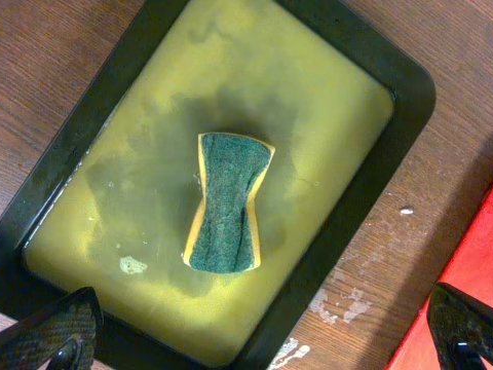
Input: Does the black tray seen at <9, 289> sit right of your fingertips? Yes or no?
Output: No.
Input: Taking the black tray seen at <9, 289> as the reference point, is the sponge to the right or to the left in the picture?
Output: Right.
